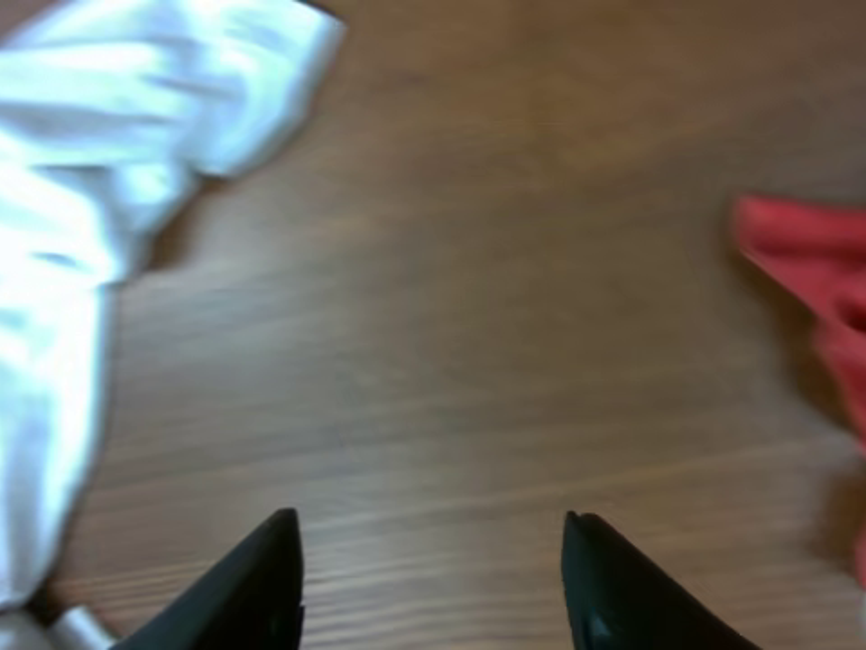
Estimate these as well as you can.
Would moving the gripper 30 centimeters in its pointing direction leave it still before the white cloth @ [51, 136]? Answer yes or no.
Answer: no
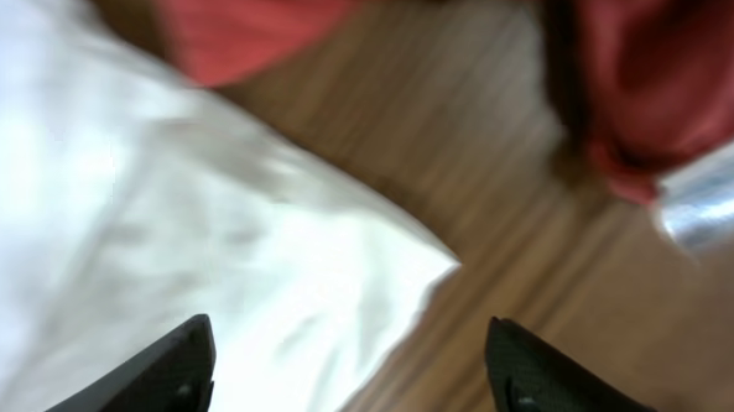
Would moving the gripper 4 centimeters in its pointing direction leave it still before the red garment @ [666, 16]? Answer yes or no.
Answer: yes
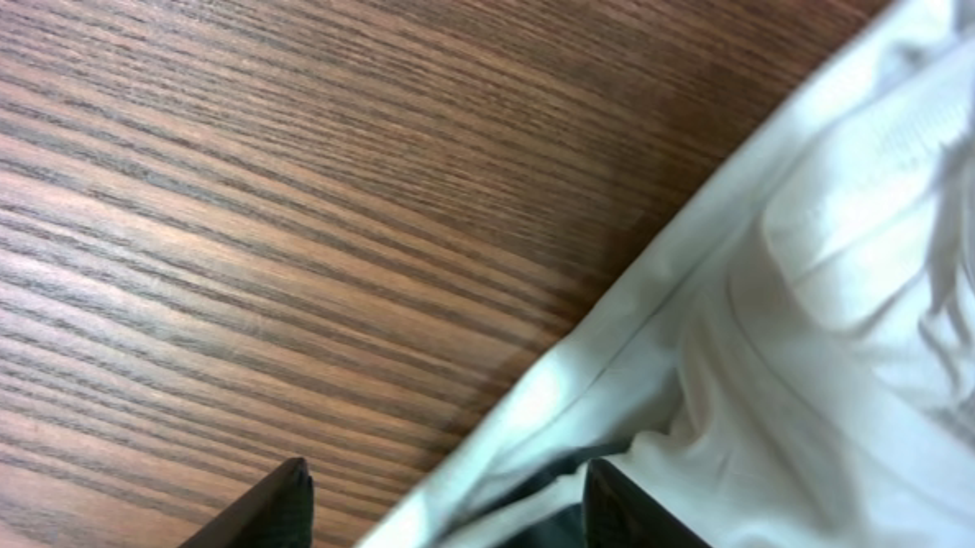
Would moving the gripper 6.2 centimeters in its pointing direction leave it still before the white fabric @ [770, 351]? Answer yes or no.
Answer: no
